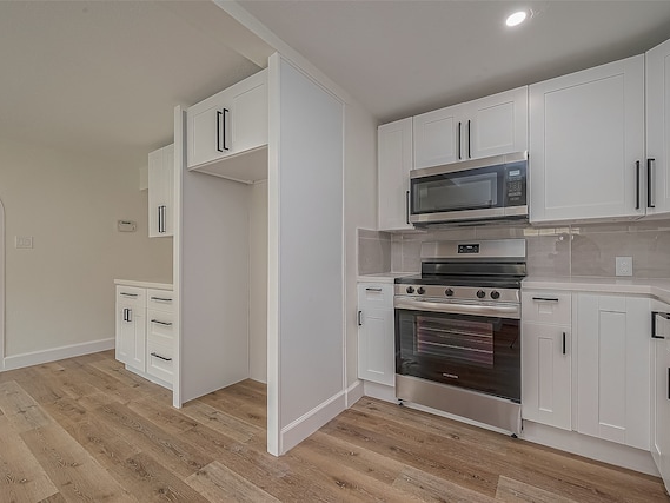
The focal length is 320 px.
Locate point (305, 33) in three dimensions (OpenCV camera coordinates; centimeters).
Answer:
(-16, -119, 176)

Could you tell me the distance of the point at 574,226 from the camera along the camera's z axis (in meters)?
2.32

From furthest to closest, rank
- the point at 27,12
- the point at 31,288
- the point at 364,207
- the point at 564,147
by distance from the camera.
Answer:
the point at 31,288 > the point at 364,207 > the point at 564,147 > the point at 27,12

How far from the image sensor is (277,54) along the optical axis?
5.93 ft

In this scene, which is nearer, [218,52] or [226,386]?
[218,52]

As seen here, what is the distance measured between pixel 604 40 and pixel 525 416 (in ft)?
7.21

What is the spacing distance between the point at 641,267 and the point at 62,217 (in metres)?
5.39

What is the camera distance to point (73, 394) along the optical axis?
264cm

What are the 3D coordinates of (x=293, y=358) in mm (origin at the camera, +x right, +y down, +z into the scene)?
(-251, 644, 1939)

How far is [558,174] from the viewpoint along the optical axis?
6.91ft

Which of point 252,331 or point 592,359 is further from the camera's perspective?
point 252,331

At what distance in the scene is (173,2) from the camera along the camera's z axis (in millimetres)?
1377

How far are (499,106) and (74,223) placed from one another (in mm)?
4550

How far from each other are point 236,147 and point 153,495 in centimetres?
198

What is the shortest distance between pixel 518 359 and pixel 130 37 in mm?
2937

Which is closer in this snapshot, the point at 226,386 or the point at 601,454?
the point at 601,454

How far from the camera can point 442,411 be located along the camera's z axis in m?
2.24

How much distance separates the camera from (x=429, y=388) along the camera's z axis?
2.24 meters

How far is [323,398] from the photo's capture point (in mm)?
2188

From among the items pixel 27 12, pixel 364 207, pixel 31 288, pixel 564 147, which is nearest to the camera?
pixel 27 12

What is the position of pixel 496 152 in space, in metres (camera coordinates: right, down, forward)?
(1.11, -0.68, 2.27)

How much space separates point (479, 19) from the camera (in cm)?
168

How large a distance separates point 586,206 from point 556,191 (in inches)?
7.4
